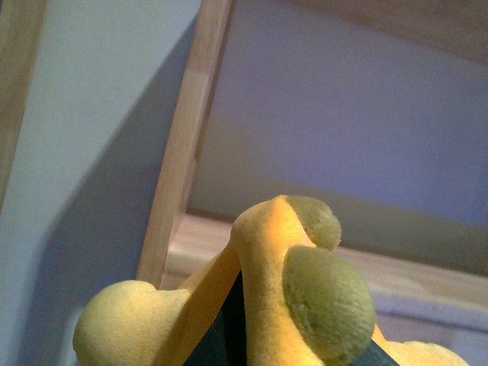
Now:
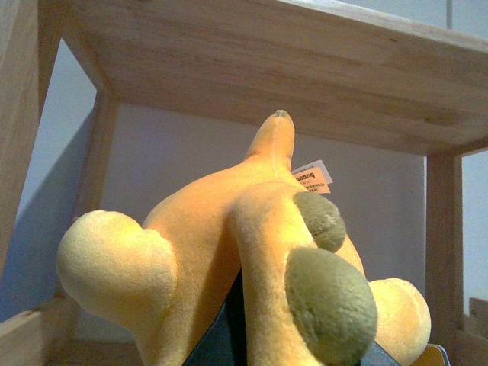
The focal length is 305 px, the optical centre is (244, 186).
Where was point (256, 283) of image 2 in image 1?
on the gripper
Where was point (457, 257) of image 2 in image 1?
out of view
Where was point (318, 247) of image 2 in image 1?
on the gripper
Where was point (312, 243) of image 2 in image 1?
on the gripper
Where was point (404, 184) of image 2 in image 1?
out of view
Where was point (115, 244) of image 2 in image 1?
moved
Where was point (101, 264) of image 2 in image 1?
moved
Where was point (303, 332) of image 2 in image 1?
on the gripper
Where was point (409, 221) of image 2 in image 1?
out of view
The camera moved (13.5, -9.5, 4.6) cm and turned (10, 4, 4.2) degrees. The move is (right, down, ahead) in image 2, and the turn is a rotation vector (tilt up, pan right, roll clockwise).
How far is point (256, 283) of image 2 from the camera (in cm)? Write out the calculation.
Match in image 1: it moves with the camera, so can't triangulate
Depth ≈ 6.5 cm
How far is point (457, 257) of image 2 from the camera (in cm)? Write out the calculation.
Match in image 1: out of view, so can't triangulate
Depth ≈ 53.8 cm
